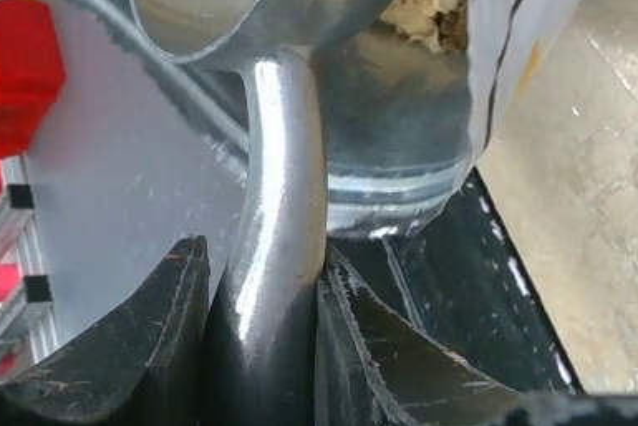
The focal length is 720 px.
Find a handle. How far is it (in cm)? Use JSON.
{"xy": [261, 329], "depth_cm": 11.3}
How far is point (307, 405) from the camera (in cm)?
10.9
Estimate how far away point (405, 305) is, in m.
0.369
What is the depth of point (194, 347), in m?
0.113
